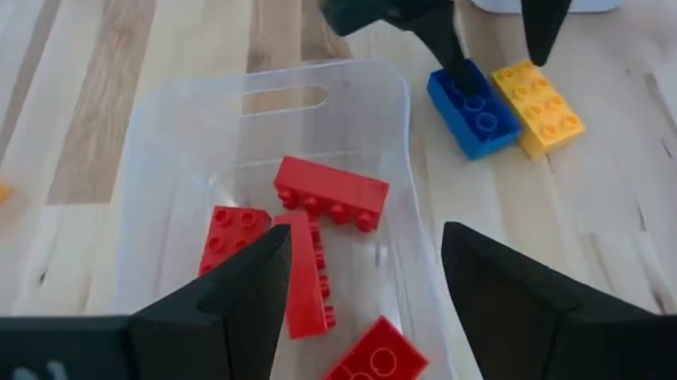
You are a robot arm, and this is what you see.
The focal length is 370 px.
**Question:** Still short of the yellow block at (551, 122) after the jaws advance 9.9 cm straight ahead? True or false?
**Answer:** true

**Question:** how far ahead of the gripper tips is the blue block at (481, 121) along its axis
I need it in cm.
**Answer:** 14.5 cm

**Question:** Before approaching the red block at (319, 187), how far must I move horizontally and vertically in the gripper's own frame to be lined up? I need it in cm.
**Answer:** 1.9 cm to the left; 2.4 cm down

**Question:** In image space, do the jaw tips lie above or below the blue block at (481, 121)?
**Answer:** below

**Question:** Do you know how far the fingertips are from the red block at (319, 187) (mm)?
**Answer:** 105 mm

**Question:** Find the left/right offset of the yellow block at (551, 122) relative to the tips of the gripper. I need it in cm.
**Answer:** 13.2 cm to the right

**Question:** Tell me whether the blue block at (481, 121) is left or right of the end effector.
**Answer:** right

